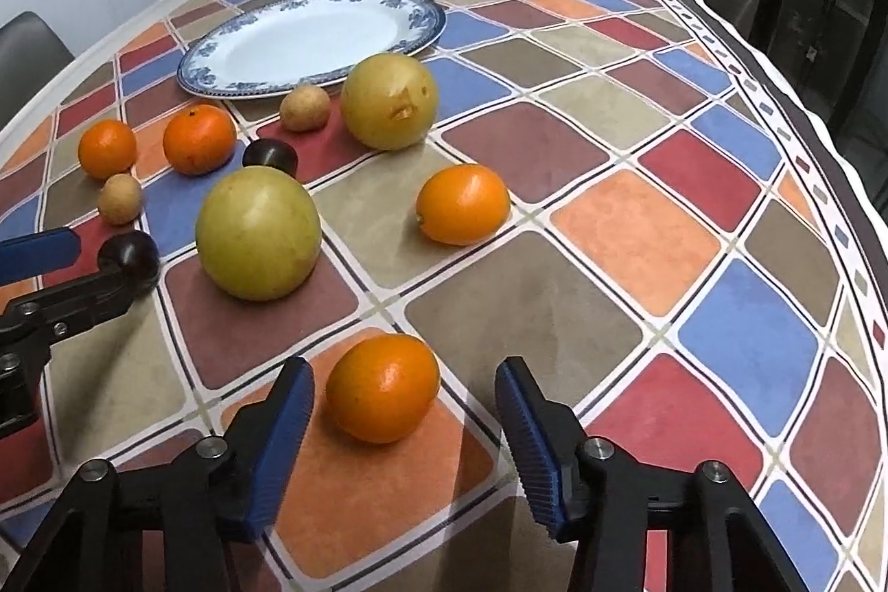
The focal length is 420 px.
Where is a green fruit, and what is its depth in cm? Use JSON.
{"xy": [259, 227], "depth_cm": 13.4}
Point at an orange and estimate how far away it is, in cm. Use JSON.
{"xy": [381, 388], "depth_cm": 10.9}
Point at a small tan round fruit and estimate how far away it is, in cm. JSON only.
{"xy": [121, 196], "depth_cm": 17.8}
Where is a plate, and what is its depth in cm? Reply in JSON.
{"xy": [308, 38], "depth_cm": 30.7}
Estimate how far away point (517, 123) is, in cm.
22.1
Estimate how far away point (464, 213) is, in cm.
15.2
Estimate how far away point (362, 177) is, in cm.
19.8
